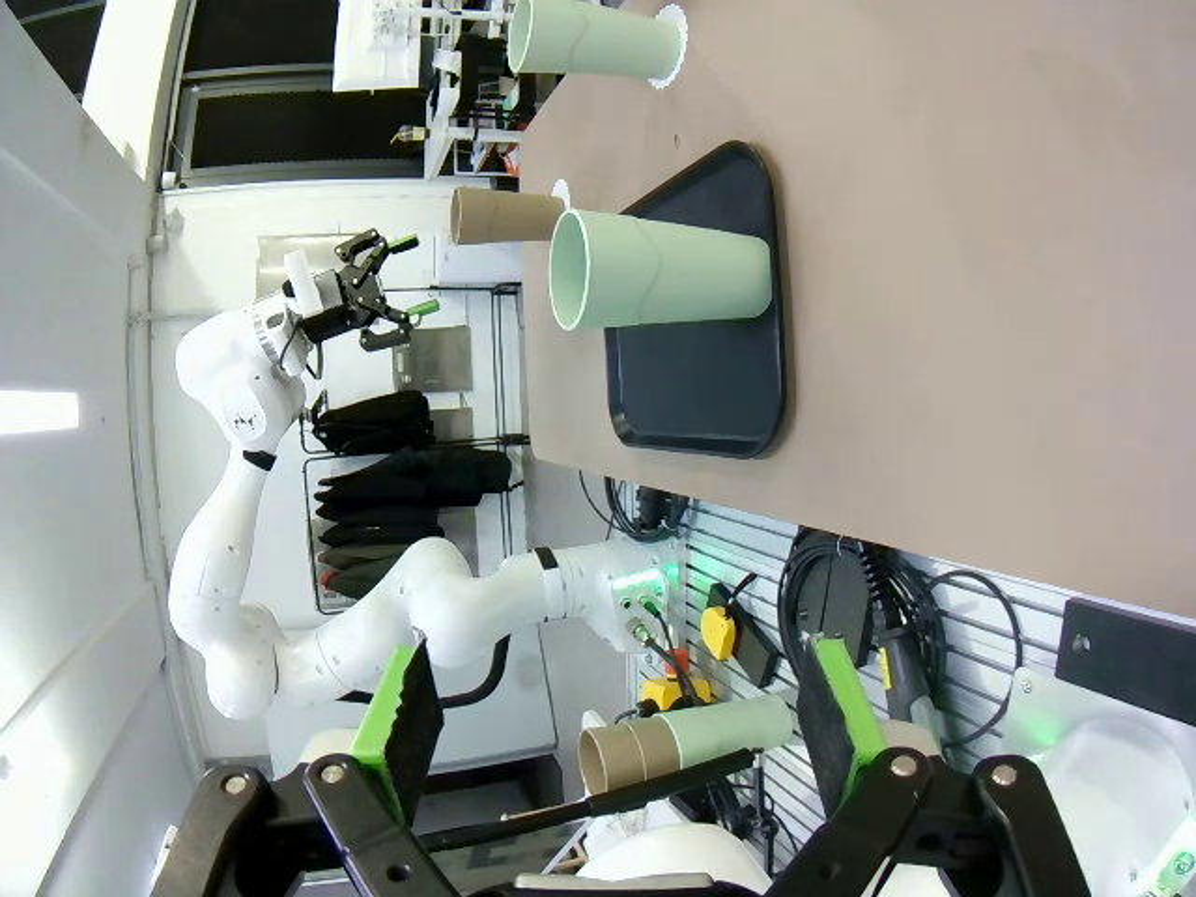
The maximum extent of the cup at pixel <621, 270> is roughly 7 inches.
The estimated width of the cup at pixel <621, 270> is 3 inches.
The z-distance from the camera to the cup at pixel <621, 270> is 17 inches.
